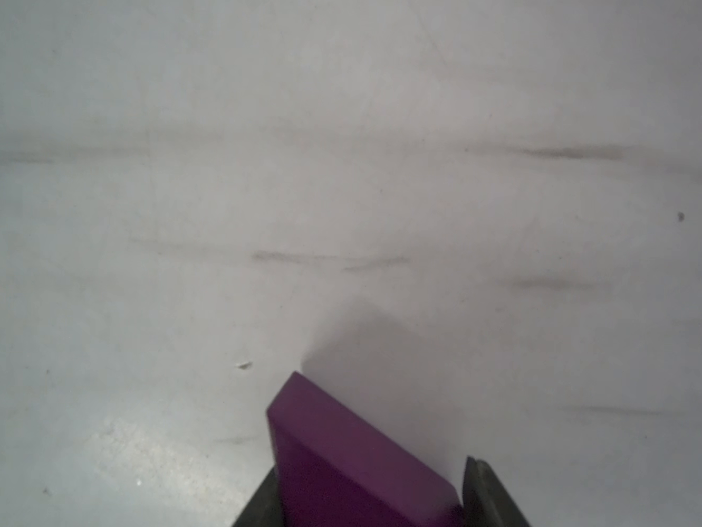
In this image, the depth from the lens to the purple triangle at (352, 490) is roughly 7 centimetres.
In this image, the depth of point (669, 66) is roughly 10 centimetres.
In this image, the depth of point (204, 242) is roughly 11 centimetres.
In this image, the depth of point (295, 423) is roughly 8 centimetres.
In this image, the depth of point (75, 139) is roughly 11 centimetres.
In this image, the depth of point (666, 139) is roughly 10 centimetres.
